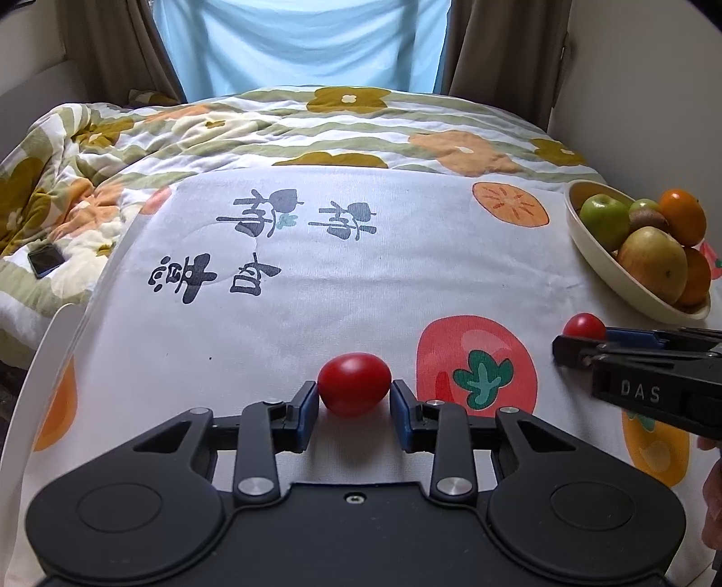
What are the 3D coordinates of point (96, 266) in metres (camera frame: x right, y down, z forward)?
(-0.465, -0.083, 0.467)

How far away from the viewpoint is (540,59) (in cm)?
96.7

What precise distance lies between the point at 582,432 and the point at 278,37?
63.62 inches

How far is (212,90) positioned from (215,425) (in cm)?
166.4

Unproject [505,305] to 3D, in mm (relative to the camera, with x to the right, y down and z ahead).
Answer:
(101, -5, 212)

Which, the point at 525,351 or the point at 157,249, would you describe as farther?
the point at 157,249

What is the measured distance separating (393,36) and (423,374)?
1.54m

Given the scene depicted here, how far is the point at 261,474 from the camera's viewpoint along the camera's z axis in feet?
0.21

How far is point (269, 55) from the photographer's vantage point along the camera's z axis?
3.671 ft

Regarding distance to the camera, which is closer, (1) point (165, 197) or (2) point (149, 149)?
(1) point (165, 197)

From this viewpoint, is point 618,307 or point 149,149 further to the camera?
point 149,149

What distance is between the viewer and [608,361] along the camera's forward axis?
112mm

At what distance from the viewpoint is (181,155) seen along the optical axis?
0.73m

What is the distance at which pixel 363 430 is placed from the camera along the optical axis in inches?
6.18

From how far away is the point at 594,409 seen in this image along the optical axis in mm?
164

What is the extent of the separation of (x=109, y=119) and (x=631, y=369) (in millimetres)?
1444

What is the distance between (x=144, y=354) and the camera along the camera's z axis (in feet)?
0.57
